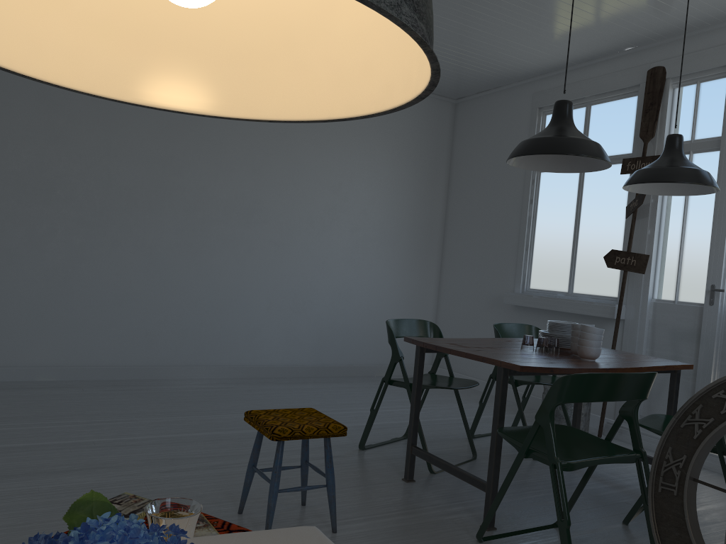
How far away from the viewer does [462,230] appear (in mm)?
8051

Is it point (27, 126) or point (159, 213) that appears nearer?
point (27, 126)

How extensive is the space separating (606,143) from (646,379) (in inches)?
156

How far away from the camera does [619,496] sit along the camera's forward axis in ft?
13.6

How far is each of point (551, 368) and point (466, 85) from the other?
517 cm

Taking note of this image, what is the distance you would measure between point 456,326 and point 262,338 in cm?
249

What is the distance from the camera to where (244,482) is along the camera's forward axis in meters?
3.32

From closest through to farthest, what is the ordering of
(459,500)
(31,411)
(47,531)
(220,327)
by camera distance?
(47,531)
(459,500)
(31,411)
(220,327)

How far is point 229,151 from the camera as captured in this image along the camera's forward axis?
6839 millimetres

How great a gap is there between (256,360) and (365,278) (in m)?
1.70

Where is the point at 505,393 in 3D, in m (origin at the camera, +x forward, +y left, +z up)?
(3.41, -0.77, -0.60)

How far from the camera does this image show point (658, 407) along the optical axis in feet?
18.4

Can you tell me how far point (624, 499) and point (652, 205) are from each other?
2840 mm

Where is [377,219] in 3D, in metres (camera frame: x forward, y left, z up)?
(7.85, -0.18, 0.80)

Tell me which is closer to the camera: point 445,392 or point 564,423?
point 564,423

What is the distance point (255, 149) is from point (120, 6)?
620 cm

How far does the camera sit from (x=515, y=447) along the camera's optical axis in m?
3.08

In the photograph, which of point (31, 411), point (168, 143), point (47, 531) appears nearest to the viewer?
point (47, 531)

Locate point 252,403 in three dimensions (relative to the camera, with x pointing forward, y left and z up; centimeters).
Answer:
(588, 103, -112)

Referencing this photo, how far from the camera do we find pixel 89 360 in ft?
20.6

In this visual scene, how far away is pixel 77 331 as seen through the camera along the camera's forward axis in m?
6.19

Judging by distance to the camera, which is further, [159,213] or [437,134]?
[437,134]

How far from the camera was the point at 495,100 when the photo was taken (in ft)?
25.2
